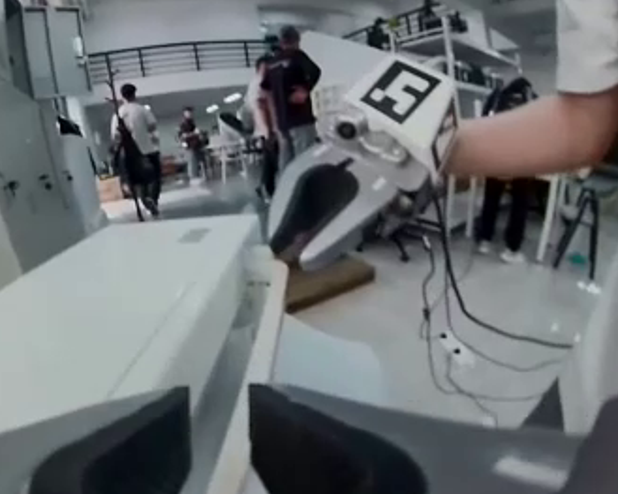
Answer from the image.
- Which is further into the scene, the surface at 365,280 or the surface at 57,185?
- the surface at 365,280
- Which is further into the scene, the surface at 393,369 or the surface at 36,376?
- the surface at 393,369
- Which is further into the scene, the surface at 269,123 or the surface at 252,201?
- the surface at 252,201
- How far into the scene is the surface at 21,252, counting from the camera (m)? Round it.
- 0.4 m
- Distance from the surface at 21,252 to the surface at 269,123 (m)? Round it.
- 2.6 m
